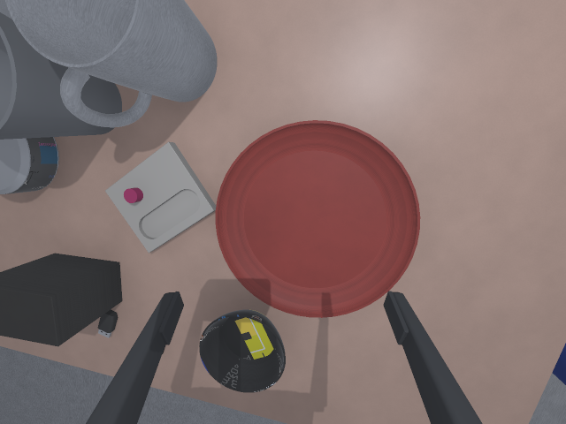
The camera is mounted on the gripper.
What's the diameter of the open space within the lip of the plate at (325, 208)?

17.4 centimeters

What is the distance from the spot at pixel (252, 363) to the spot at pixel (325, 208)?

18.2 centimeters

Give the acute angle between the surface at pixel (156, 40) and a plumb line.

2°

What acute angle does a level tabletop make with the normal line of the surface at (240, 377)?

23°

